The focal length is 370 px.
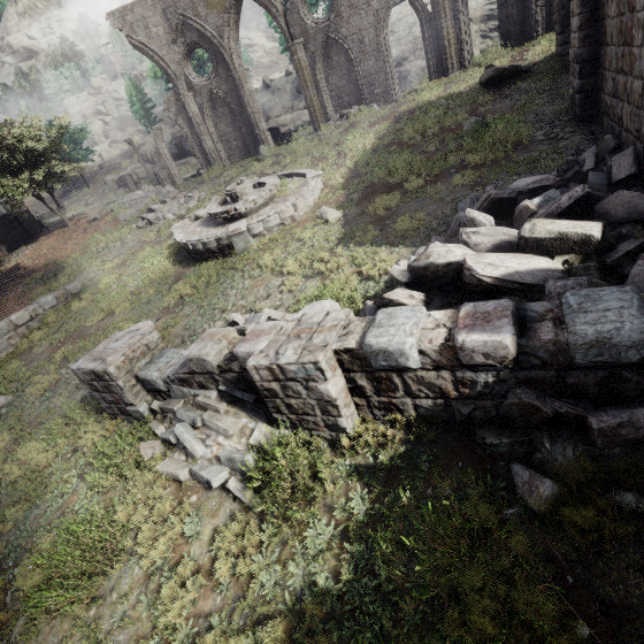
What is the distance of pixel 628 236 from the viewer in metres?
5.09

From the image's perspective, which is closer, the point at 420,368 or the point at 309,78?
the point at 420,368

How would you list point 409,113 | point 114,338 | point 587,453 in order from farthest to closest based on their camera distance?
point 409,113 > point 114,338 > point 587,453

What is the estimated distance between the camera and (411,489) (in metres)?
4.65

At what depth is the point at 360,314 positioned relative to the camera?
7.46m

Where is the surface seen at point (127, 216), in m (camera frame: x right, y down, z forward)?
(-12.26, -6.63, 23.35)

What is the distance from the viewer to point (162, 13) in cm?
2164

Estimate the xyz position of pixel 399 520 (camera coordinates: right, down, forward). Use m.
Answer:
(0.89, 2.28, 4.21)

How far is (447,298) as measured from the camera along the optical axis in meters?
6.27

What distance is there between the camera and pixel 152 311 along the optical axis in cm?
1206

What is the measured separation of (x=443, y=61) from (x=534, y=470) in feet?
72.6

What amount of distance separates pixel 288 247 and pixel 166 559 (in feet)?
27.7

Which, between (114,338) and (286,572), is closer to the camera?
(286,572)

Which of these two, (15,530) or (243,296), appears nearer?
(15,530)

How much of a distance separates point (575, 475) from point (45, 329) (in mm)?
16771

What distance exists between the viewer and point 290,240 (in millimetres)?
11648

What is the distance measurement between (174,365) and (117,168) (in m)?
61.3

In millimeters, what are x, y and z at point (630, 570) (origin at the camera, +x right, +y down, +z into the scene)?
(2748, 2214, 3241)

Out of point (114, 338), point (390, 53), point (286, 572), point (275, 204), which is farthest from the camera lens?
point (390, 53)

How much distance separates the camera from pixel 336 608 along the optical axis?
13.2 feet

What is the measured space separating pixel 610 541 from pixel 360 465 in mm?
2790

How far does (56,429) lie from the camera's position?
836cm

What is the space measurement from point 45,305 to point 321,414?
49.8 ft
